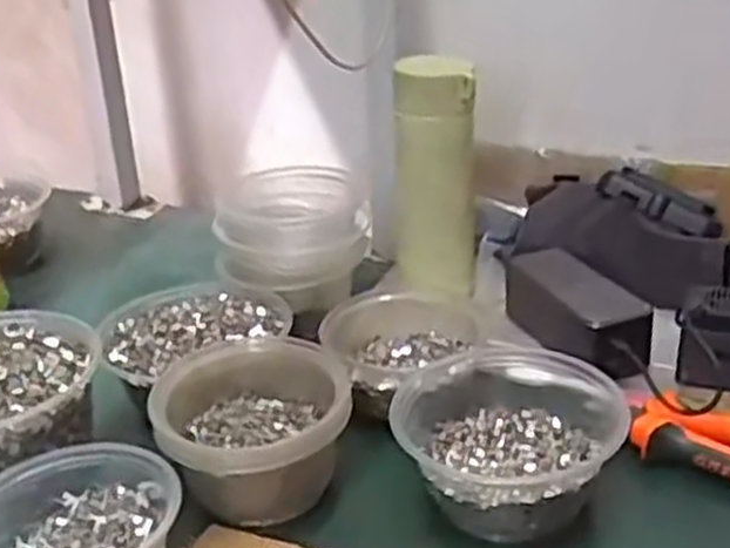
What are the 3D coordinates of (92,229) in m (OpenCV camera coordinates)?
(-0.290, -0.047, 1.012)

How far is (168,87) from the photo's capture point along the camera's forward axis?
1049 mm

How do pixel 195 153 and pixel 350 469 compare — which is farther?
pixel 195 153

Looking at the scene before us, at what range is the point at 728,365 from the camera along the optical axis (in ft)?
2.008

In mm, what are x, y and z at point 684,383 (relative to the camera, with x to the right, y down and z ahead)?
(218, 74, 630)

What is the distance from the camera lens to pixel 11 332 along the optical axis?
613 millimetres

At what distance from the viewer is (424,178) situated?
2.398 feet

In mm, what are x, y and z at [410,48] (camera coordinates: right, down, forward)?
(37, -184, 773)

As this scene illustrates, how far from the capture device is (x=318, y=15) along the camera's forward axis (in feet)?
3.073

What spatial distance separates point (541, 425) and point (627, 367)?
86mm

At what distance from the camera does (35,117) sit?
1.166 m

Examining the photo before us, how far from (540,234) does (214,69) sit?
428 millimetres

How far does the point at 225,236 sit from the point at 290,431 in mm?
200

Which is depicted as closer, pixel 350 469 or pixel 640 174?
pixel 350 469

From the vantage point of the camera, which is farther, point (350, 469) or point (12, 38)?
point (12, 38)

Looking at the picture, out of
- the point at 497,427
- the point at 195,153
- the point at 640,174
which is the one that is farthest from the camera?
the point at 195,153

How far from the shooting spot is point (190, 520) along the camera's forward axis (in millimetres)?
551

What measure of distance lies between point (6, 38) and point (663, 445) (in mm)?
900

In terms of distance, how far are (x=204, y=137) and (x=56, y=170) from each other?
0.232 m

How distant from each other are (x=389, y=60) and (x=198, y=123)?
32.7 cm

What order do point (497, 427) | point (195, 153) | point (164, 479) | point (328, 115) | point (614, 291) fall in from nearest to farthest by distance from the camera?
point (164, 479) < point (497, 427) < point (614, 291) < point (328, 115) < point (195, 153)

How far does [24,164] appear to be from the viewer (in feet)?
3.992

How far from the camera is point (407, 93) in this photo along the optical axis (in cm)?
70.0
